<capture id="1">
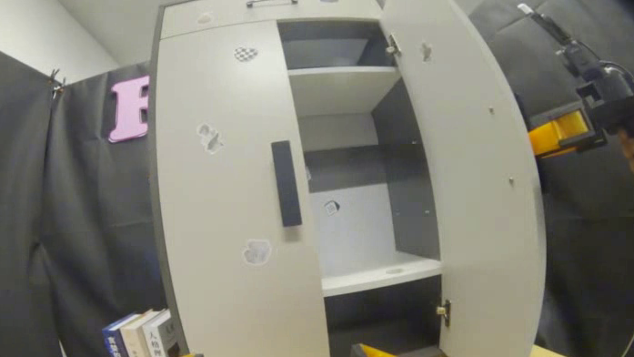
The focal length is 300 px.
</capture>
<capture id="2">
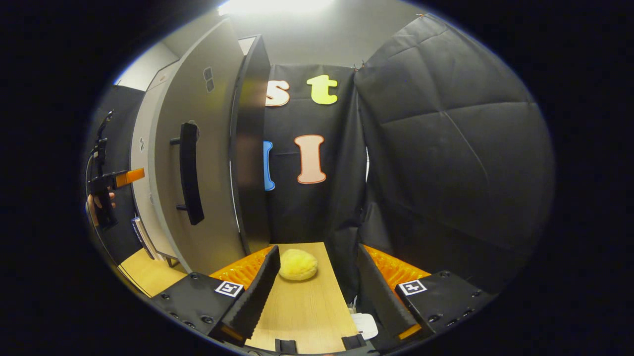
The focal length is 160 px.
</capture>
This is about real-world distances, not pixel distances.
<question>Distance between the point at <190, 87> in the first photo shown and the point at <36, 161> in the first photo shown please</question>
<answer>926 mm</answer>
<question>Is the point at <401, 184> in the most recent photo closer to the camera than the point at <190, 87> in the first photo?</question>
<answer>No</answer>
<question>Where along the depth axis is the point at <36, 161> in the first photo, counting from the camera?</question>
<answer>769 mm</answer>
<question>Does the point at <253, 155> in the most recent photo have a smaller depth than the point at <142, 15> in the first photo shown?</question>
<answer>Yes</answer>
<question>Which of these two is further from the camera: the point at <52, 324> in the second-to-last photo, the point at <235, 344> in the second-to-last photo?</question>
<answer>The point at <52, 324> in the second-to-last photo</answer>
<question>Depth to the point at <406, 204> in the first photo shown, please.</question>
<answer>664 mm</answer>
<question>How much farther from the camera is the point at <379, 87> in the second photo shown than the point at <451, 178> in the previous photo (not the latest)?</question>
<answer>114 mm</answer>
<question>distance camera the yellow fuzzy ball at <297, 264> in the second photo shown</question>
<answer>517 mm</answer>
